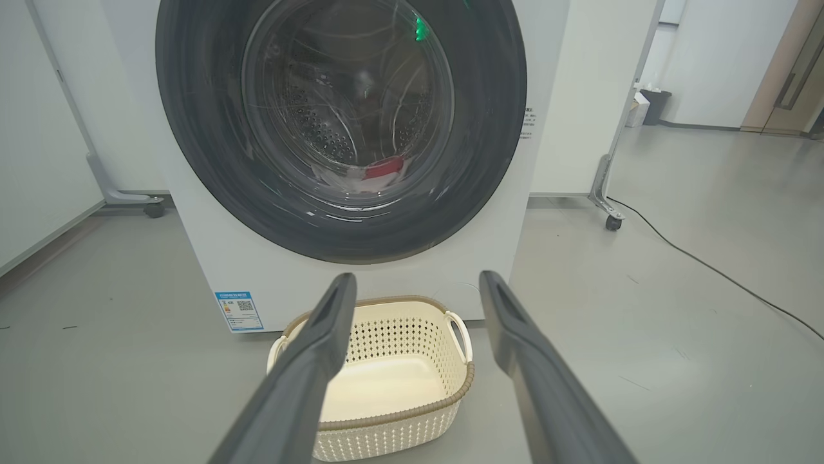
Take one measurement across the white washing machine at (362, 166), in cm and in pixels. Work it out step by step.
Physical span ≈ 56.2 cm
Endpoints: (160, 166), (533, 166)
Apparent span = 533 - 160 = 373 px
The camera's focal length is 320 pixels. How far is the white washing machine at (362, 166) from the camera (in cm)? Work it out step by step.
Depth = focal length · physical span / apparent span = 320 · 56.2 / 373 = 48.2 cm
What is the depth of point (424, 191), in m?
0.497
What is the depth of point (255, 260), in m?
0.547
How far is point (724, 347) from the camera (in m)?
0.702
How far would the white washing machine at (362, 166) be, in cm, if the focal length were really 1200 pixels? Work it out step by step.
Depth = focal length · physical span / apparent span = 1200 · 56.2 / 373 = 180.8 cm
